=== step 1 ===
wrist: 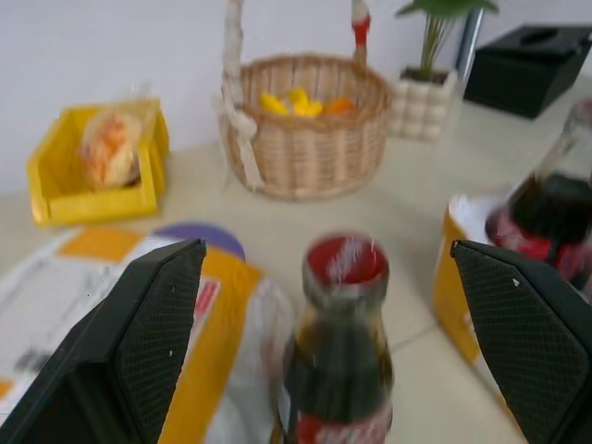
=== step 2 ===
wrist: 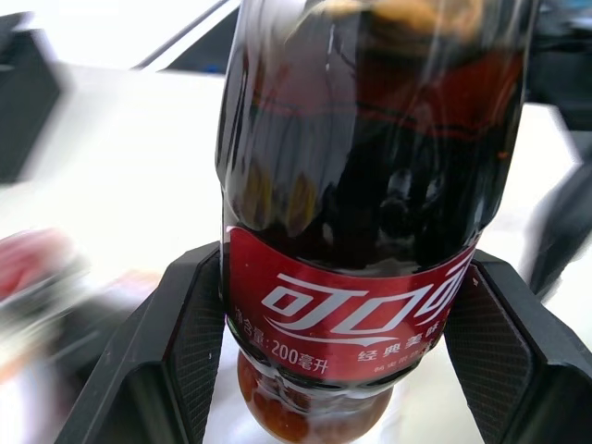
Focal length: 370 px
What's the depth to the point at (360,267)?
Around 58 millimetres
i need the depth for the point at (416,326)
Around 66 millimetres
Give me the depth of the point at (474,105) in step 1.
Around 626 millimetres
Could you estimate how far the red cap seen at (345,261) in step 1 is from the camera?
Around 122 millimetres
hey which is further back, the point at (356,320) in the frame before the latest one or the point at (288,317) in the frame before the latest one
The point at (288,317) in the frame before the latest one
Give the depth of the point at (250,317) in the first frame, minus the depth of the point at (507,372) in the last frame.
141 millimetres
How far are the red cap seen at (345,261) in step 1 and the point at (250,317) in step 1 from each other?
Around 101 millimetres
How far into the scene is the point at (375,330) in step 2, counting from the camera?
Around 64 millimetres
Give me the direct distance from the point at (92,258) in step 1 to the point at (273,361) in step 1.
Around 136 millimetres
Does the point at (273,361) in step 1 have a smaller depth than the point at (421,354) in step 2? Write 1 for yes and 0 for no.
0
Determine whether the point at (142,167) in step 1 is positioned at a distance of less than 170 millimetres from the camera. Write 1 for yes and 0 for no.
0
